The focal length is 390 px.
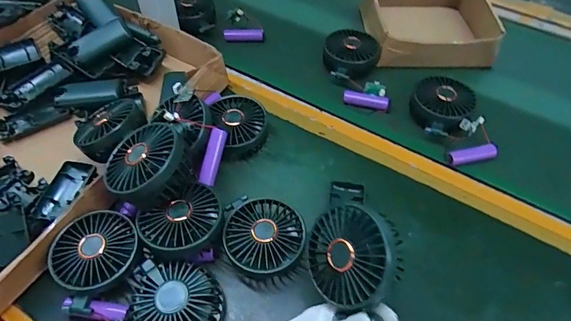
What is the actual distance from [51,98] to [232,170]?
28.1 centimetres

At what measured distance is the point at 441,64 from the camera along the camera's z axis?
63.1 cm

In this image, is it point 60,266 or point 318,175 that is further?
point 318,175

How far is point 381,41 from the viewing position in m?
0.61

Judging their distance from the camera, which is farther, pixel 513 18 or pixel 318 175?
pixel 513 18

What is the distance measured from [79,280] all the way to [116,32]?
14.16 inches

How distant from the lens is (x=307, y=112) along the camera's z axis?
1.871 feet

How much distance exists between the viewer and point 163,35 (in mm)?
599

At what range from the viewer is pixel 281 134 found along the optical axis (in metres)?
0.54

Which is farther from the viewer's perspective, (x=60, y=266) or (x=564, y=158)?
(x=564, y=158)

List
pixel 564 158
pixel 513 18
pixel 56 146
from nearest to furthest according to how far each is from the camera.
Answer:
pixel 56 146, pixel 564 158, pixel 513 18

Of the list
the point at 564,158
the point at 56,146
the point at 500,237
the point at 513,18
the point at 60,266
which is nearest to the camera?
the point at 60,266

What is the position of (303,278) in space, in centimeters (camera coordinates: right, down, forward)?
(2.0, 12.9, 42.5)

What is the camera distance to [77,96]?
548mm

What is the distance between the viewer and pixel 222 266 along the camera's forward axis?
43.4 cm

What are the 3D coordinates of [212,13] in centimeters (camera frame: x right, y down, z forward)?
(-12.5, -25.1, 66.5)

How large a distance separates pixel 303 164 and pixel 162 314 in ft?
0.82

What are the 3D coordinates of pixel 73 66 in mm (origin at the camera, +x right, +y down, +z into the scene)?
(-304, -135, 557)

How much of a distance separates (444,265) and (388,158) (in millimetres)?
149

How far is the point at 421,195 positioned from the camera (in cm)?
48.6

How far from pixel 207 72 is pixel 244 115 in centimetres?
8.2

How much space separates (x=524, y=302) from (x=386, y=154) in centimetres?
22.3

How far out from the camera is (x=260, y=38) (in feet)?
2.22
